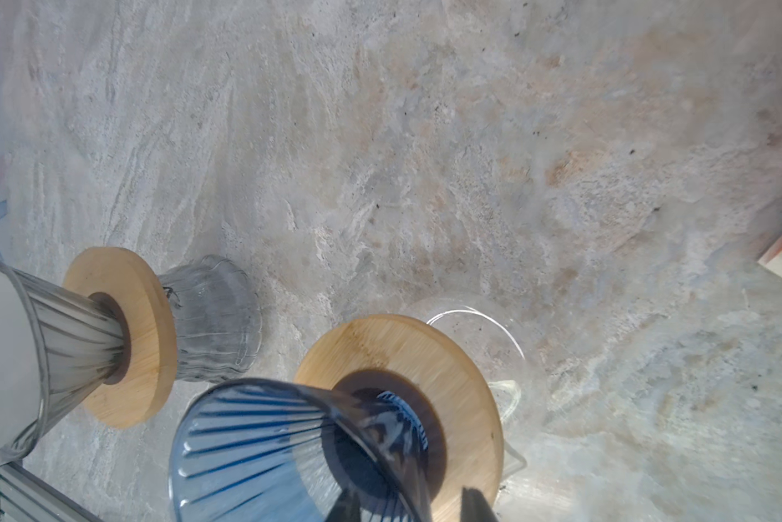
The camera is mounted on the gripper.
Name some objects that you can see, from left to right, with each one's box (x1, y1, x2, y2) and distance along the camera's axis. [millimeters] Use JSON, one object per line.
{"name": "clear glass cup", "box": [159, 255, 262, 383], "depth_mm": 303}
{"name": "clear glass cup", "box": [404, 294, 547, 480], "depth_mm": 257}

